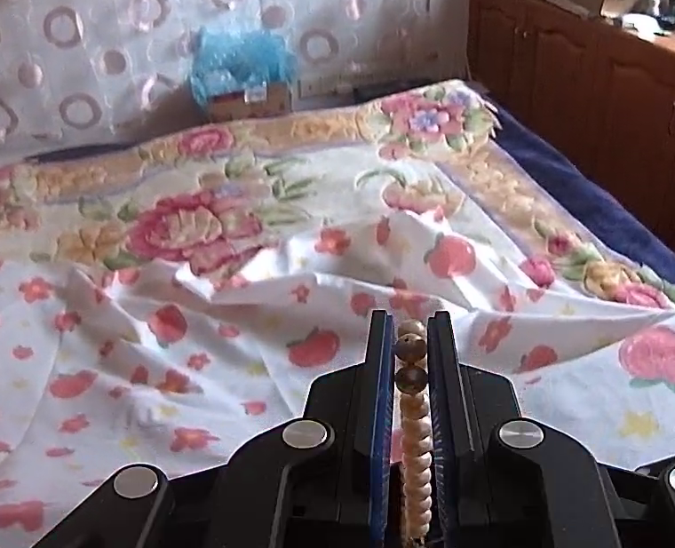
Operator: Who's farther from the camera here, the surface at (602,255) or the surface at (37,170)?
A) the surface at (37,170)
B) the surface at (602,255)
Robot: A
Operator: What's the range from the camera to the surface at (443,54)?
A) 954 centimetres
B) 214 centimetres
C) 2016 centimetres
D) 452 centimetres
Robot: B
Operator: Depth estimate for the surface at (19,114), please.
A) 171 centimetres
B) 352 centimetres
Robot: A
